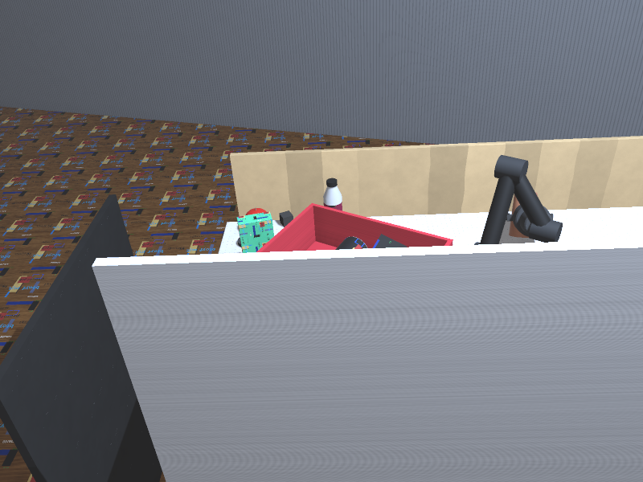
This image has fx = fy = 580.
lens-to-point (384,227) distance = 4.8 feet
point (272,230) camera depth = 4.7 feet
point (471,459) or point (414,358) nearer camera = Point (414,358)
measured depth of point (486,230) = 4.3 feet
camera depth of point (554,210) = 5.6 feet
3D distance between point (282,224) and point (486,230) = 2.1 feet
